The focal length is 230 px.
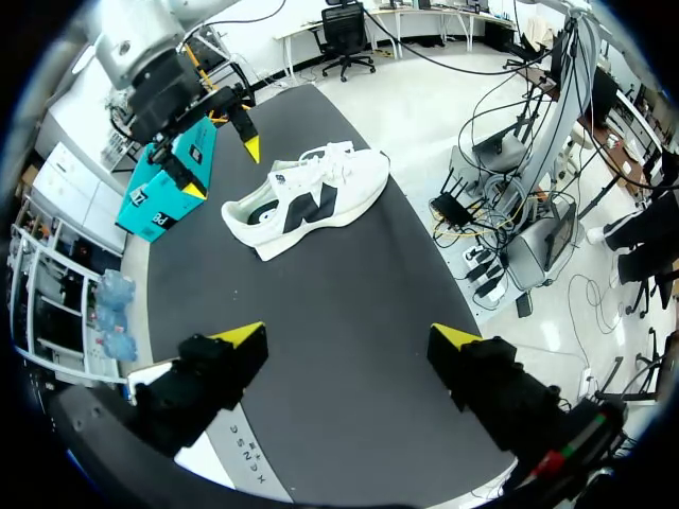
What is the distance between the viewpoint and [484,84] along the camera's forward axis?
5.252ft

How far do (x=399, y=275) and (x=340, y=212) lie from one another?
136 millimetres

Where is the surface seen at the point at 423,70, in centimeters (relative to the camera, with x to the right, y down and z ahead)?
(92.2, -208.2, 184.9)

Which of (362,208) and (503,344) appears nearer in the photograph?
(503,344)

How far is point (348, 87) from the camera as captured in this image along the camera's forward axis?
191.5 centimetres

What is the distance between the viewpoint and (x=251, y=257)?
0.398 m

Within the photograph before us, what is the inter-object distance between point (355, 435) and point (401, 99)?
87.79 inches

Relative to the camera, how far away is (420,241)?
33.9cm

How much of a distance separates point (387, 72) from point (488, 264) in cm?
236.5

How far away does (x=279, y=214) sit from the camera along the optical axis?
31.9 centimetres

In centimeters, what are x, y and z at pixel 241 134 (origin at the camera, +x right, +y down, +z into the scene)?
(-12.1, -13.6, 21.7)

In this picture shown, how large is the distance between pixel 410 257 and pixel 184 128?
1.152 ft

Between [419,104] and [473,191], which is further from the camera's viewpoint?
[419,104]

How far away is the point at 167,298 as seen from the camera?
41.8cm

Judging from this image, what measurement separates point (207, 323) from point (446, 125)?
187.8 cm

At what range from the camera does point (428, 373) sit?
263 millimetres

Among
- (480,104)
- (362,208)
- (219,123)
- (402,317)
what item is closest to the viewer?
(402,317)

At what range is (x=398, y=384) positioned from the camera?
0.267 metres

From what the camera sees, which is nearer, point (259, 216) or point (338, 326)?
point (338, 326)

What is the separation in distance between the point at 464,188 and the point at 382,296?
0.925 m

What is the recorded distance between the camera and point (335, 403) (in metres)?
0.273

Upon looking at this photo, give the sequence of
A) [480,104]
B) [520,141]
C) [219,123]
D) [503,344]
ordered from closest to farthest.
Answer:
[503,344] < [520,141] < [480,104] < [219,123]

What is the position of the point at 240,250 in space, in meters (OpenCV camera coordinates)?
(-0.206, 0.002, 0.410)
